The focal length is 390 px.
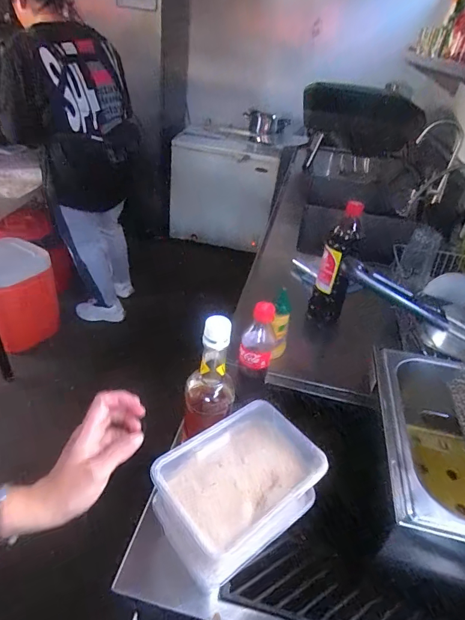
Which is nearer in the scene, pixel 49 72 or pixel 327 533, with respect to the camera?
pixel 327 533

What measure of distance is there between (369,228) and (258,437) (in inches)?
41.60

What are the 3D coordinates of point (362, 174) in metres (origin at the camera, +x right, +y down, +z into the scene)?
(0.728, -0.758, 2.172)

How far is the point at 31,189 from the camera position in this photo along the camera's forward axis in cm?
172.7

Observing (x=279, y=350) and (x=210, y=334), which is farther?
(x=279, y=350)

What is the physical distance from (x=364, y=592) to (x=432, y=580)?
8.5 cm

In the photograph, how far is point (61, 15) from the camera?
145.5 centimetres

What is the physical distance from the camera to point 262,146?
2735mm

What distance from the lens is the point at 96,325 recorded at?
7.461ft

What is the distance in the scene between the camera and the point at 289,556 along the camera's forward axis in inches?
19.14

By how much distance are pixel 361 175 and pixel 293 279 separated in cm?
136.2

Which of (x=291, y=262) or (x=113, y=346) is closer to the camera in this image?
(x=291, y=262)

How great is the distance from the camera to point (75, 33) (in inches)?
59.92

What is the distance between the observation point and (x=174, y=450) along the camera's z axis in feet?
1.385

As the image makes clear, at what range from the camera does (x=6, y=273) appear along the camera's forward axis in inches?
68.80

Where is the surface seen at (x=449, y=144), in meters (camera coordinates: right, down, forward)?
(1.157, -0.884, 2.073)

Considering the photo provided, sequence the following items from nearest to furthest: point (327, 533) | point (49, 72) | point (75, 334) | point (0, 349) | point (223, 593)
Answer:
point (223, 593) < point (327, 533) < point (49, 72) < point (0, 349) < point (75, 334)

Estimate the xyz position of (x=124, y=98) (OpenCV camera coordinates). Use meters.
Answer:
(-0.465, -0.906, 1.665)

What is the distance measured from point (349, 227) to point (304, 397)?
1.208ft

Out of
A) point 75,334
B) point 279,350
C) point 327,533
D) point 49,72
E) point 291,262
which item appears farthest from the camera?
point 75,334

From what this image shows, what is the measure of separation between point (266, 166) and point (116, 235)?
1213 mm

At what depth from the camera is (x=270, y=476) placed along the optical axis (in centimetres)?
44.0

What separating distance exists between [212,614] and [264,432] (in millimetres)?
199
